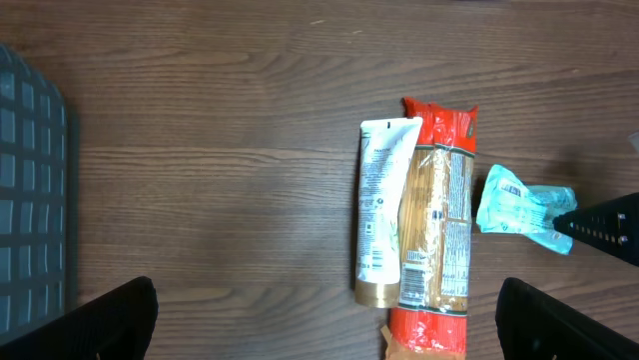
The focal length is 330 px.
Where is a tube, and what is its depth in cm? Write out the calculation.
Position in the image: (389, 135)
Edges: (384, 307), (391, 119)
Apparent span = √((391 − 384)² + (307 − 119)²) = 188 px
Actual span ≈ 20.8 cm
Distance = focal length × actual span ÷ apparent span = 330 × 20.8 ÷ 188 = 36.5 cm
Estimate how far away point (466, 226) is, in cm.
36.8
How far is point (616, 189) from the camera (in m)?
0.425
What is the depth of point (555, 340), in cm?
6.4
